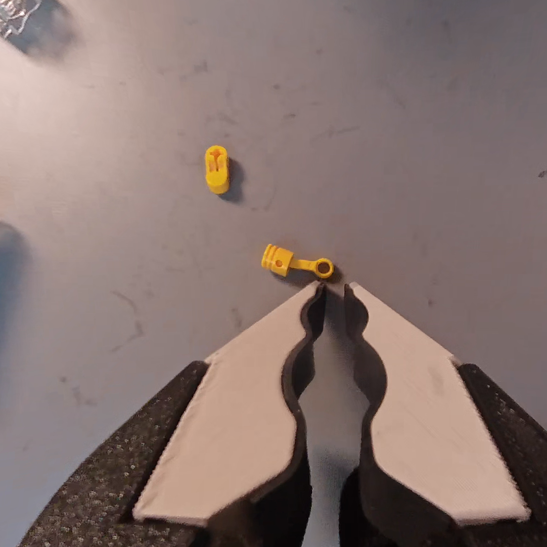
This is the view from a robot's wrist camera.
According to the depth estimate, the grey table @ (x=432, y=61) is 0.159 metres from the camera.
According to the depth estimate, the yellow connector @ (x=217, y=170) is 0.163 metres from the camera.
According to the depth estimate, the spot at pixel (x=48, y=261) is 0.171 metres from the camera.
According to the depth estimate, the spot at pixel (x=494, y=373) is 0.141 metres from the camera.
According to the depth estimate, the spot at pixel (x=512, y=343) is 0.142 metres from the camera.
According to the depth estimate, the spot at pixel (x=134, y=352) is 0.163 metres from the camera.
